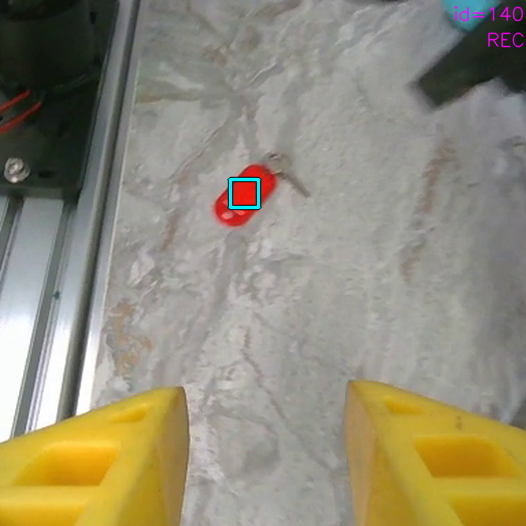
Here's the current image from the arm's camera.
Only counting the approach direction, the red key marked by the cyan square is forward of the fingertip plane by 22.3 centimeters.
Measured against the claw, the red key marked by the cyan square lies left.
